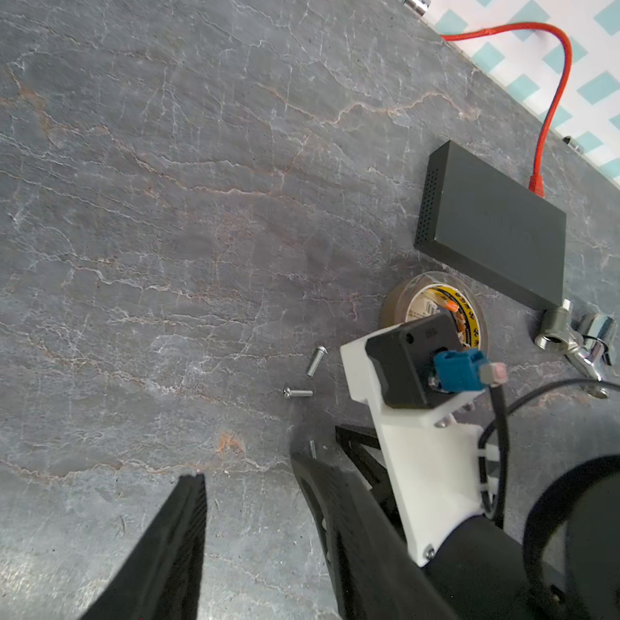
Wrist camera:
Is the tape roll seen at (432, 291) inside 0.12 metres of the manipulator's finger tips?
no
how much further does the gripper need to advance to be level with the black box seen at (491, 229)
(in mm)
Roughly 251 millimetres ahead of the tips.
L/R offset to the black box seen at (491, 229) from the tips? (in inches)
Looks like 8.3 inches right.
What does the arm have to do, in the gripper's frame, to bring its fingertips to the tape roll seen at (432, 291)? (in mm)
Shift 147 millimetres right, 40 millimetres down and 208 millimetres forward.
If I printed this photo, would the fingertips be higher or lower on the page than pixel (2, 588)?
The fingertips are higher in the photo.
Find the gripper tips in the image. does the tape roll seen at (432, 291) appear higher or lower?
In the image, the tape roll seen at (432, 291) appears higher than the gripper tips.
